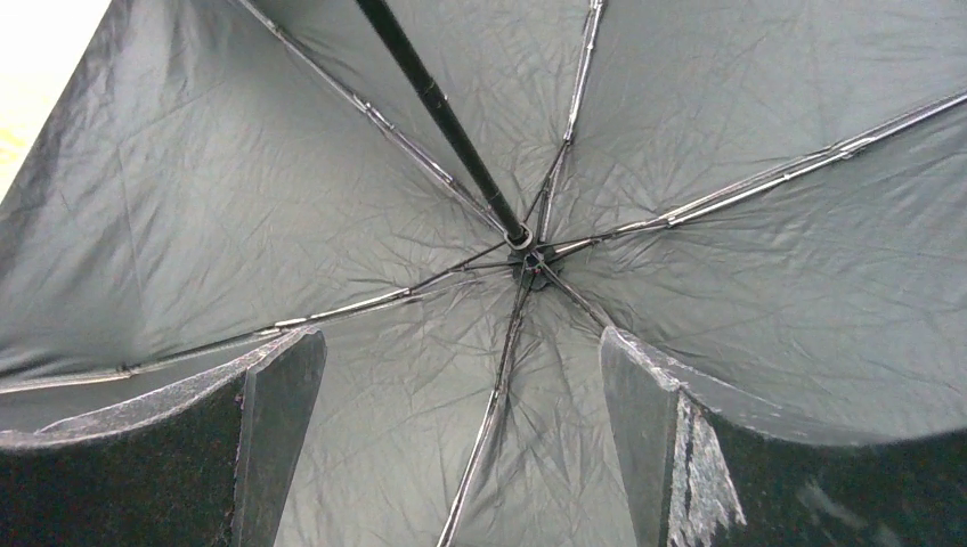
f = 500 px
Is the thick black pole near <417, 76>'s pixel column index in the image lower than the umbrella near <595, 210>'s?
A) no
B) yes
B) yes
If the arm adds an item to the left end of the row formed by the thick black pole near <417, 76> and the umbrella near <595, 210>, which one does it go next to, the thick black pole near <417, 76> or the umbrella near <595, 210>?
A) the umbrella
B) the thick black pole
B) the thick black pole
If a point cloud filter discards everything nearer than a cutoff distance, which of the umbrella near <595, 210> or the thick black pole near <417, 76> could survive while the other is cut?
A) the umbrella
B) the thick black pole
A) the umbrella
